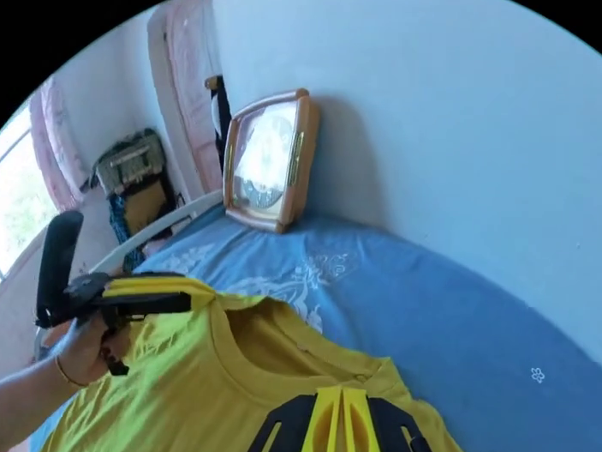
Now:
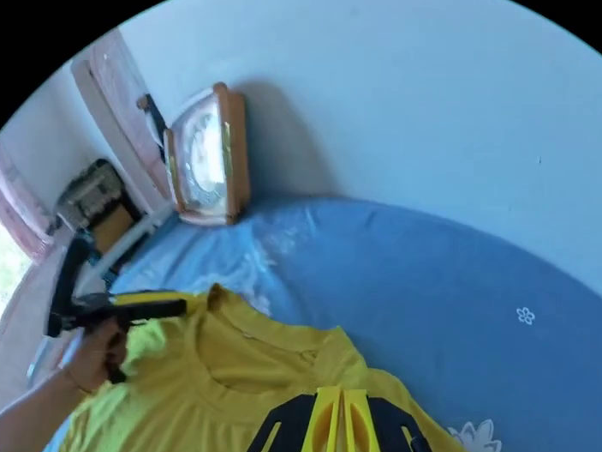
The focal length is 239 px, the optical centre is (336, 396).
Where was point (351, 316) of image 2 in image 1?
[398, 349]
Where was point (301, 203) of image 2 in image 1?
[352, 230]
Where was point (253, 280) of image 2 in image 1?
[304, 294]
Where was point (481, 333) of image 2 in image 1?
[502, 383]
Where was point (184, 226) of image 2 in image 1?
[228, 221]
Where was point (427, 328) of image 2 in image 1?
[460, 371]
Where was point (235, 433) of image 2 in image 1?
hidden
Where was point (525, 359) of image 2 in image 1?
[533, 410]
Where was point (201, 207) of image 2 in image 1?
[250, 206]
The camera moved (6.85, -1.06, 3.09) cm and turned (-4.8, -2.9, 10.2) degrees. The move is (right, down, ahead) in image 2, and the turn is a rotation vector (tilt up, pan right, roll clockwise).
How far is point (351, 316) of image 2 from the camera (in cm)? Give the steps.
In image 1: (398, 349)
Lens distortion: small
With the camera's turn undone = (398, 349) rotated by (4.8, 2.9, -10.2) degrees = (401, 315)
Parallax in x = 401 − 351 = 50 px
Pixels from centre = 401 − 336 = 65 px
Depth = (focal length × move right − pixels from centre × move ahead) ÷ parallax = (239 × 6.85 − 65 × 3.09) ÷ 50 = (1637.15 − 200.85) ÷ 50 = 1436.3 ÷ 50 = 28.7 cm
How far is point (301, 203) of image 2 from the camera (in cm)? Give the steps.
In image 1: (352, 230)
Lens distortion: too large to triangulate
Depth ≈ 45.6 cm
